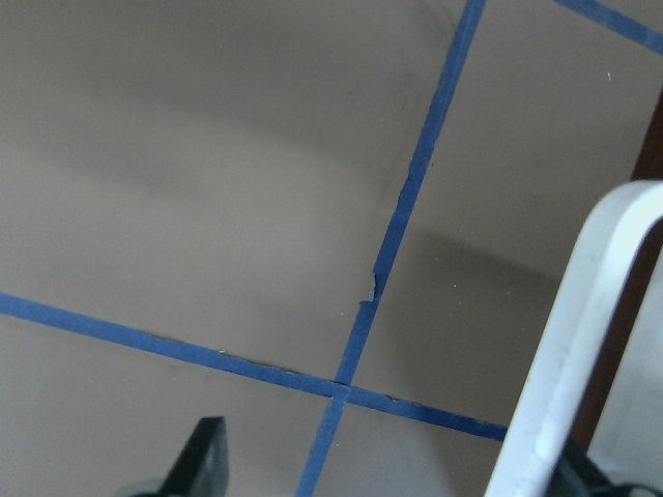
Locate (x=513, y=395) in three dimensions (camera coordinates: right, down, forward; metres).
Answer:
(0.107, 0.091, 0.291)

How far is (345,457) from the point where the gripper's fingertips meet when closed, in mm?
136

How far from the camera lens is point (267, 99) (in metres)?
0.241

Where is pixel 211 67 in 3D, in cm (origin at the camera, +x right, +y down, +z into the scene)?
(-6.1, -8.7, 23.4)

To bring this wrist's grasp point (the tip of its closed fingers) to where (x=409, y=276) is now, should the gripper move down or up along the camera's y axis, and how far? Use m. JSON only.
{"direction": "up", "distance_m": 0.042}

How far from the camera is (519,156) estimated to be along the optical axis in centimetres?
26.7

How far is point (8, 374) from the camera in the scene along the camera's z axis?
242 millimetres

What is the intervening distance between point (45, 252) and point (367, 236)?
6.40 inches

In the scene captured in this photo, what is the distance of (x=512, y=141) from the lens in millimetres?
265

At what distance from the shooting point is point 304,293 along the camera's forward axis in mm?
260

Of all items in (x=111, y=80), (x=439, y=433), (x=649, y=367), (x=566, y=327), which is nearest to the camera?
(x=566, y=327)

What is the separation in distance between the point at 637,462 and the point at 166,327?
0.229 metres

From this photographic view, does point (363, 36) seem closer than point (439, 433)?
Yes

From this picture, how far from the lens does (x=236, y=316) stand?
0.840ft

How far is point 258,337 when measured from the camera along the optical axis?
0.260 m

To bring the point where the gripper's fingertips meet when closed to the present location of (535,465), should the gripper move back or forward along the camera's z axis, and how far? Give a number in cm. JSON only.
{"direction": "back", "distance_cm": 3.0}

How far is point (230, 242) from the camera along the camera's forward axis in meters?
0.249

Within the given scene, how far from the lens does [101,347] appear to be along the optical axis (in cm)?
24.7

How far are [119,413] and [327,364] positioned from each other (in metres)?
0.114

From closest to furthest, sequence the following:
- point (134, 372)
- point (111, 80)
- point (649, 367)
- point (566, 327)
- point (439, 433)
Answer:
1. point (566, 327)
2. point (649, 367)
3. point (111, 80)
4. point (134, 372)
5. point (439, 433)

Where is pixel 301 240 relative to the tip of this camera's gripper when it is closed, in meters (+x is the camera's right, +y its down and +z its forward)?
(-0.030, -0.063, 0.096)

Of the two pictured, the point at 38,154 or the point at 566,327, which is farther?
the point at 38,154

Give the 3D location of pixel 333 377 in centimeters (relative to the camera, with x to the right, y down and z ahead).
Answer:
(-0.2, 7.5, 27.0)

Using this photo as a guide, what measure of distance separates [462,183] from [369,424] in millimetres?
148

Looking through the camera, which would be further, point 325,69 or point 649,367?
point 325,69

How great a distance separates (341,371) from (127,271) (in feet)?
0.414

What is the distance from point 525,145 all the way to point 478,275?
0.078m
